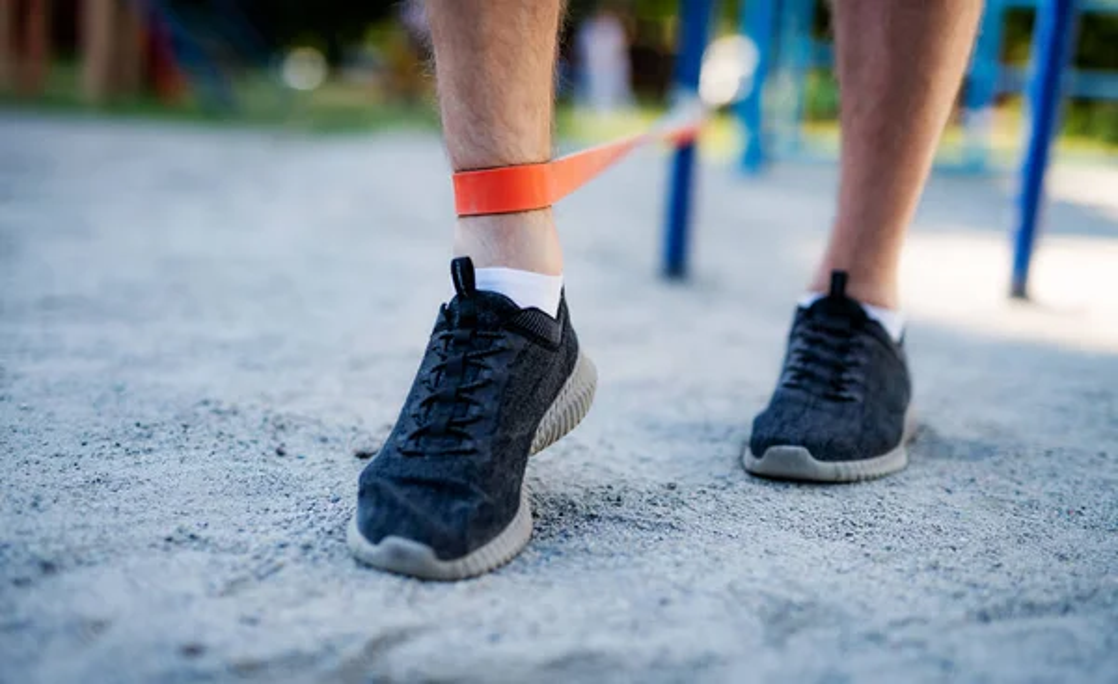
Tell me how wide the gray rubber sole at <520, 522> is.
11.0 centimeters.

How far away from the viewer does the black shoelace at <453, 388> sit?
102.0 centimeters.

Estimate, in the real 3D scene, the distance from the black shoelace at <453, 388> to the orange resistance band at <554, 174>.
18.7 centimeters.

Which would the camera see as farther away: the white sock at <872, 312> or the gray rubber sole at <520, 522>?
The white sock.

